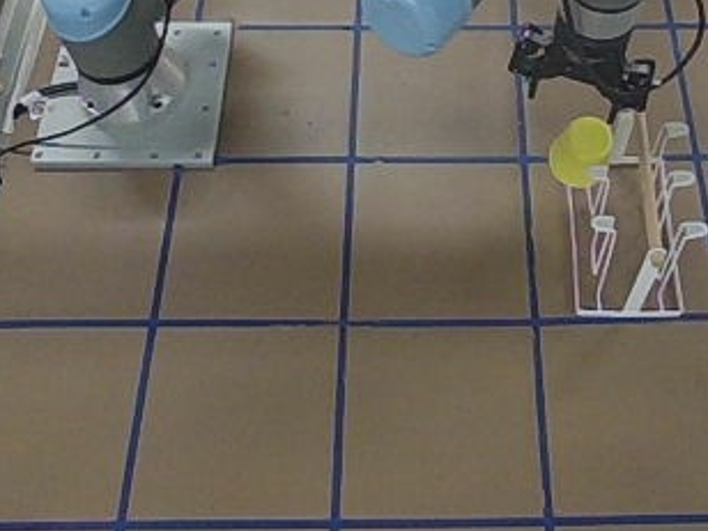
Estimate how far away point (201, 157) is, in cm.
117.8
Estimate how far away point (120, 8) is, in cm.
103.1
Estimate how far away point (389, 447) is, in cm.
98.7
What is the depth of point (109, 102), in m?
1.149
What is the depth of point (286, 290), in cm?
108.5
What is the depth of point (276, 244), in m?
1.116
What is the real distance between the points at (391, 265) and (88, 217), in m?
0.416
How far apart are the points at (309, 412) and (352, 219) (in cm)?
26.4
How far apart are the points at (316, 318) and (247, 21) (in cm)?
50.6
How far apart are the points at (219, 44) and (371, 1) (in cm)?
68.2
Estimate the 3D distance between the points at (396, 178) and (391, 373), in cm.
27.3
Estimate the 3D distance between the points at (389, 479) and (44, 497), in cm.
39.0
